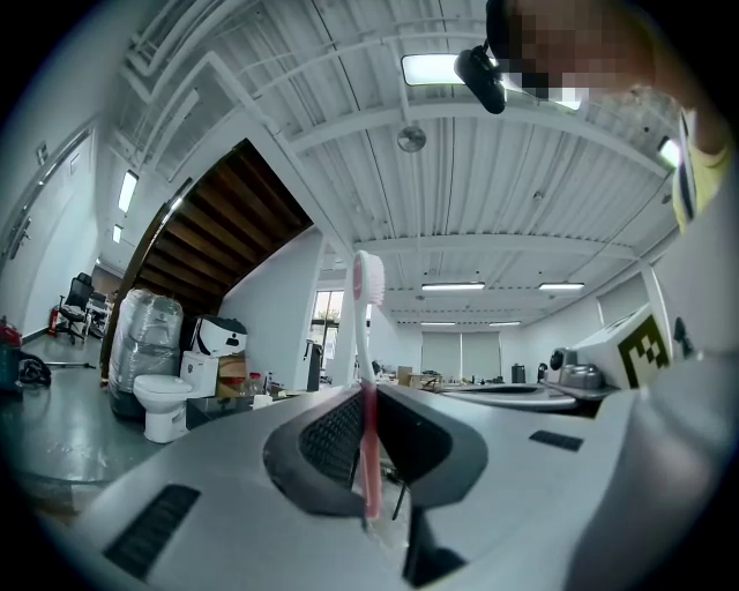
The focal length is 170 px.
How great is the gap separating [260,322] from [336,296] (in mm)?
4554

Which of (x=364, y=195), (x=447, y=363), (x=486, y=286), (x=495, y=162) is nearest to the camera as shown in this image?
(x=495, y=162)

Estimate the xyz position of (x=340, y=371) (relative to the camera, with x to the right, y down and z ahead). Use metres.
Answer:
(-0.423, 1.086, 2.394)

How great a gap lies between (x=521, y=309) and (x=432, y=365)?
12.208 ft

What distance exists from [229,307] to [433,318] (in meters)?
5.287

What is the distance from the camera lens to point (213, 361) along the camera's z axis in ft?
3.776

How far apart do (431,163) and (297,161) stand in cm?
126.7

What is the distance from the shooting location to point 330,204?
1.903 m

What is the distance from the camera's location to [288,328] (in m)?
1.841

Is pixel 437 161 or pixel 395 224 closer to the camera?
pixel 437 161

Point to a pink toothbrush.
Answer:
(366, 290)

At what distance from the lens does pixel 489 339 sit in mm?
5919

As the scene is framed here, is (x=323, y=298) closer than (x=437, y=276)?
No

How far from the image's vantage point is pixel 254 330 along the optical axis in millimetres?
1963

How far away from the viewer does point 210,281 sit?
2.084 meters

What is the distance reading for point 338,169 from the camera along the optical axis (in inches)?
62.27

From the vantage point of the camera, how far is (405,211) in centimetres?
206.7

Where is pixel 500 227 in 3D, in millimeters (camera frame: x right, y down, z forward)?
(1858, -973, 2032)
